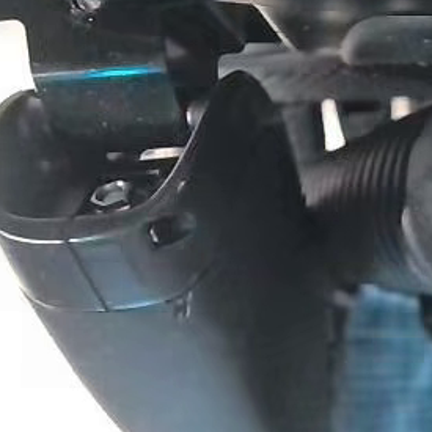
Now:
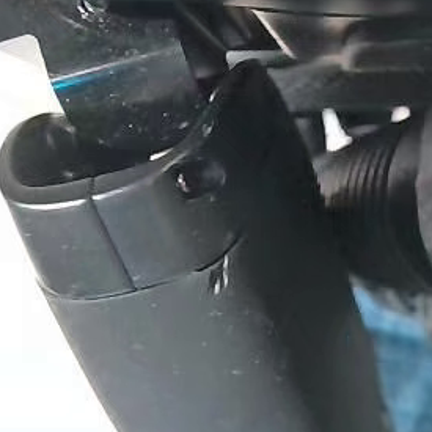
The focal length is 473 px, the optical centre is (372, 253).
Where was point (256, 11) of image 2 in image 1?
on the gripper
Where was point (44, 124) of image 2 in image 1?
on the gripper
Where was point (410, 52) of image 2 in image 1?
on the gripper
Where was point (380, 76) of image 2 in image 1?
on the gripper
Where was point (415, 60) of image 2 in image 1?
on the gripper
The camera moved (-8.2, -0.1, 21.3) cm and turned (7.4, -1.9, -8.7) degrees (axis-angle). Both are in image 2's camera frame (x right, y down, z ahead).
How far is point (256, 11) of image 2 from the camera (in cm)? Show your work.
In image 1: it moves with the camera, so can't triangulate
Depth by eye ≈ 6.0 cm
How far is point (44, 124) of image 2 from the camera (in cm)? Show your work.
In image 1: it moves with the camera, so can't triangulate
Depth by eye ≈ 6.5 cm
